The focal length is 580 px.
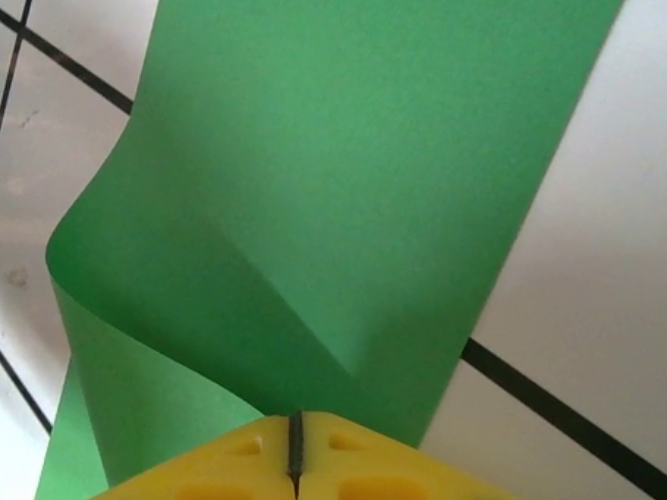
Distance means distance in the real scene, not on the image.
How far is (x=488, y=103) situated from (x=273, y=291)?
2.15 inches

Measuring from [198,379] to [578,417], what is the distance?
2.93 inches

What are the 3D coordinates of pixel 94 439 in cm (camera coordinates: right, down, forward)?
(-6.6, 5.2, 15.6)

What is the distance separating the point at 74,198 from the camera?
158 millimetres

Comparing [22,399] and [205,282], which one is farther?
[22,399]

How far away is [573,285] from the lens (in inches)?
3.42

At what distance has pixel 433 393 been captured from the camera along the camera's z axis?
0.100 m

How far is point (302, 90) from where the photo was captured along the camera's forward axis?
4.41 inches

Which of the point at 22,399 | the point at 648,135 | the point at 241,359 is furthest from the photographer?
the point at 22,399

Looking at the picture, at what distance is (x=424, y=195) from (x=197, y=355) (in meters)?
0.066

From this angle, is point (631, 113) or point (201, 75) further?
point (201, 75)

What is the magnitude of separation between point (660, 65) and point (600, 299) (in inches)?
1.28

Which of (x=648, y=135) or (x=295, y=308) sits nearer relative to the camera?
(x=648, y=135)

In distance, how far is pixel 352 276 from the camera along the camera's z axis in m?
0.108

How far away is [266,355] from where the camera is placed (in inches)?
4.72

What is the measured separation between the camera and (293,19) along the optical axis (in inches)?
4.43

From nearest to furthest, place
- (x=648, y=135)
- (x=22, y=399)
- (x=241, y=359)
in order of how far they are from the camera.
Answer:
(x=648, y=135) → (x=241, y=359) → (x=22, y=399)

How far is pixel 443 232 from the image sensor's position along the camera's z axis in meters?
0.097

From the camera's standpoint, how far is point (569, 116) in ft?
0.282

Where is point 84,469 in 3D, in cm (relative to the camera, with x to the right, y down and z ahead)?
(-7.1, 6.3, 16.0)

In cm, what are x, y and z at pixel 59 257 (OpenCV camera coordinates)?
(-7.9, 0.2, 16.0)

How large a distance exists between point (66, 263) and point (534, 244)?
0.126m
